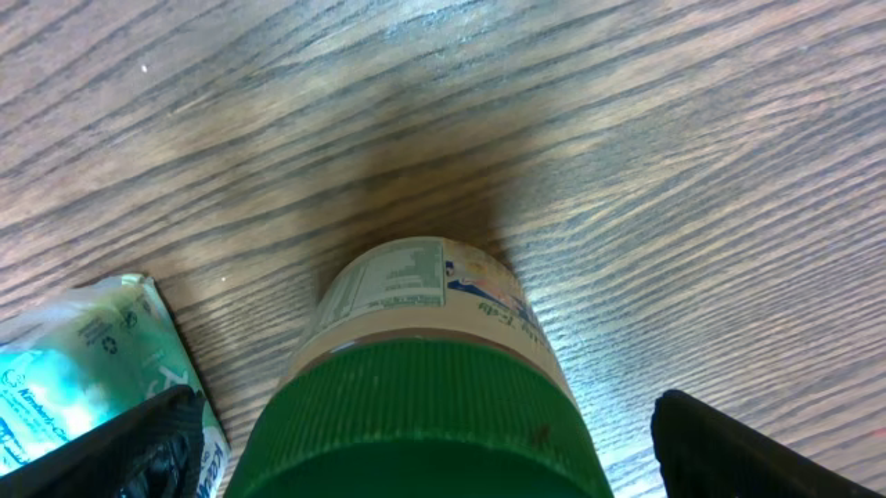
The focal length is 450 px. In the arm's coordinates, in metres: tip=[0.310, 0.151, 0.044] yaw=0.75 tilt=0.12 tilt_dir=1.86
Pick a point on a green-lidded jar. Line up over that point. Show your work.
Green-lidded jar: pixel (422, 408)
Going straight down, the gripper lands at: (431, 306)
Error right in the image ≈ -0.003 m
Error up in the image ≈ 0.023 m, after correcting for the viewing angle (in raw pixels, the point is below the landing spot)
Image right, in the arm's axes = (cos(yaw), sin(yaw)) = (cos(0.75), sin(0.75)) = (0.732, 0.682)
Image up, in the arm's axes = (-sin(yaw), cos(yaw)) = (-0.682, 0.732)
Move = error right · image right + error up · image up = -0.003 · (0.732, 0.682) + 0.023 · (-0.682, 0.732) = (-0.018, 0.015) m
Goal = tip + move = (0.310, 0.151) + (-0.018, 0.015) = (0.292, 0.166) m
Length of the move = √((-0.018)² + 0.015²) = 0.023 m
Lined up before the move (within 0.02 m)? 0.023 ≥ 0.02, so no
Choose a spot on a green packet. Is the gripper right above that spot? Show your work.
Green packet: pixel (93, 354)
Going straight down, the gripper lands at: (431, 306)
Error right in the image ≈ -0.078 m
Error up in the image ≈ 0.007 m, after correcting for the viewing angle (in raw pixels, the point is below the landing spot)
Image right, in the arm's axes = (cos(yaw), sin(yaw)) = (cos(0.75), sin(0.75)) = (0.732, 0.682)
Image up, in the arm's axes = (-sin(yaw), cos(yaw)) = (-0.682, 0.732)
Move = error right · image right + error up · image up = -0.078 · (0.732, 0.682) + 0.007 · (-0.682, 0.732) = (-0.062, -0.048) m
Goal = tip + move = (0.310, 0.151) + (-0.062, -0.048) = (0.248, 0.103) m
Length of the move = √((-0.062)² + (-0.048)²) = 0.078 m
Lined up (within 0.02 m)? 0.078 ≥ 0.02, so no
